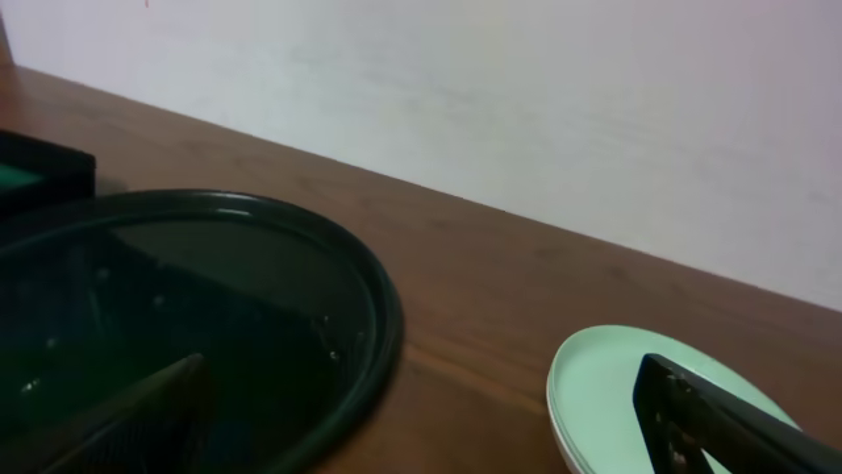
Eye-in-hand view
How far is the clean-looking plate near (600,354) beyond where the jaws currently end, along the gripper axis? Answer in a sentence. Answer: Ignoring sideways offset, the clean-looking plate near (600,354) is ahead of the fingertips along the tool axis by 21.0 cm.
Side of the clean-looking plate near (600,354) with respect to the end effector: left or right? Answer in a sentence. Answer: In the photo, the clean-looking plate near (600,354) is found to the right of the gripper.
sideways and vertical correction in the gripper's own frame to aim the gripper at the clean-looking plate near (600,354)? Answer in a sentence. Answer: Aligning the claw with the clean-looking plate near (600,354) in the end effector's frame takes 15.1 cm to the right and 16.6 cm down.
